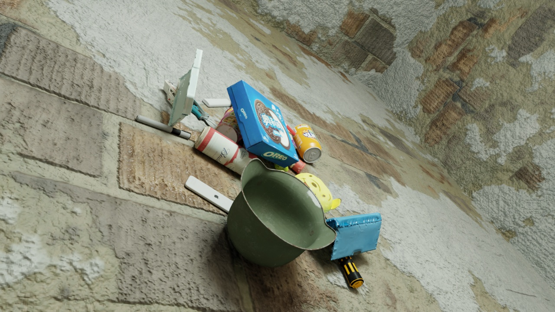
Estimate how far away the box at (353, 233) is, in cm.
101.9
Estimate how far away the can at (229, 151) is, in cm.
102.8
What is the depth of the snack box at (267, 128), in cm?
112.1
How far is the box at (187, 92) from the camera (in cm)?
103.6
